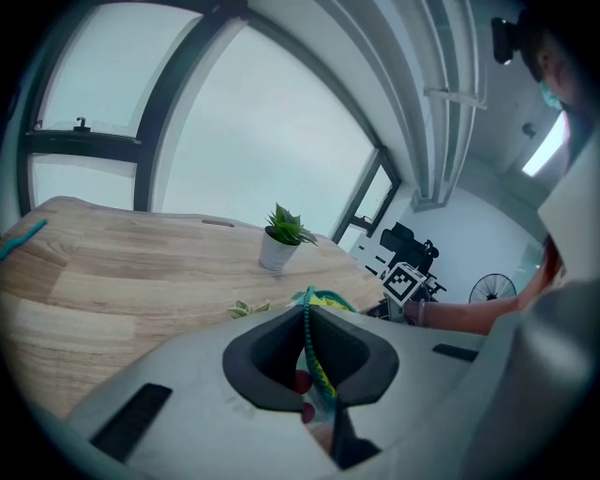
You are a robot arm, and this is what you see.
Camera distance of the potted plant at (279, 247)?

0.349 m

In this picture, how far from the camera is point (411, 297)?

0.222 m

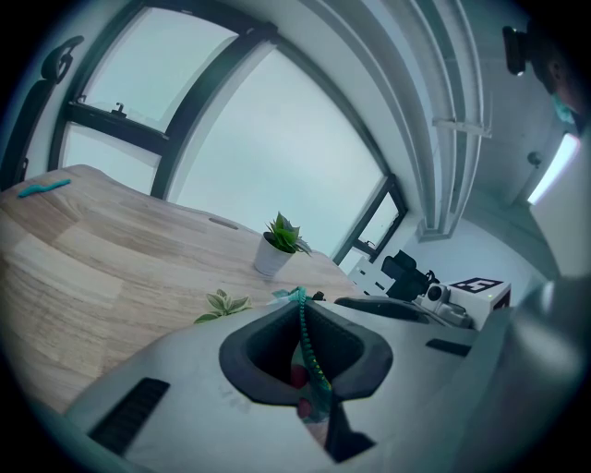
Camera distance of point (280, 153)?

0.831 m

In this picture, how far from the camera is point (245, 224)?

0.963 m

